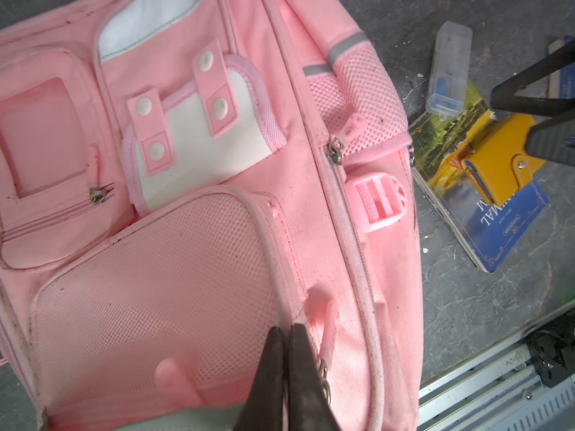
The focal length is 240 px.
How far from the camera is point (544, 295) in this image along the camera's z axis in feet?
1.188

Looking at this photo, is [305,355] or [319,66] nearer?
[305,355]

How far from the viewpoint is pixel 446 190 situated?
1.046 ft

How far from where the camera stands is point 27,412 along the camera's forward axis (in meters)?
0.256

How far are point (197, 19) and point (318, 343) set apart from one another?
8.68 inches

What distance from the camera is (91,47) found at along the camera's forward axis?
196 mm

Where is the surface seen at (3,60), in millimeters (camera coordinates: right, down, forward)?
(-232, -118, 191)

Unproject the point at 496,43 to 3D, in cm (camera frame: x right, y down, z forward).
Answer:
(31.4, -24.2, 35.1)

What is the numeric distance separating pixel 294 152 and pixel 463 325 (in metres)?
0.352

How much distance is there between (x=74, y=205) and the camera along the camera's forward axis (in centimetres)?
18.7

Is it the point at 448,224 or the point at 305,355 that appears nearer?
the point at 305,355

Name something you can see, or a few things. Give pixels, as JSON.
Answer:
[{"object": "clear plastic box", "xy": [449, 67]}]

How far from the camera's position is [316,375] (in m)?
0.069

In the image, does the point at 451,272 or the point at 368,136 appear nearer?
the point at 368,136

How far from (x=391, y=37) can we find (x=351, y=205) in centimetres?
29.3

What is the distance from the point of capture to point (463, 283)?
0.341 metres

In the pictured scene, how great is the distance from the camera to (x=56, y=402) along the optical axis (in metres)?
0.158

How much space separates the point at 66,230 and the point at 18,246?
0.115 ft
